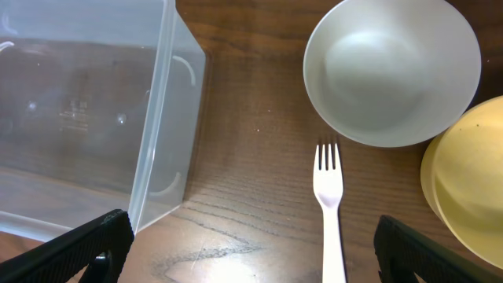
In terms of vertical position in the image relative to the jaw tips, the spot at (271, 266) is further down.
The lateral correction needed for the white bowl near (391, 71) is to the right.
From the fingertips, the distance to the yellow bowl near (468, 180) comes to 21.6 centimetres.
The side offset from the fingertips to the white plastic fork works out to 7.2 centimetres to the right.
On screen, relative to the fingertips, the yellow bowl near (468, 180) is higher.
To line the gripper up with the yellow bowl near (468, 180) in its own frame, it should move 18.2 centimetres to the right and 4.6 centimetres down.
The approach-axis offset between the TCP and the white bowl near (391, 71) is 16.1 centimetres.
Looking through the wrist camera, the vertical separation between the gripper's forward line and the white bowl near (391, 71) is 3.3 centimetres up.
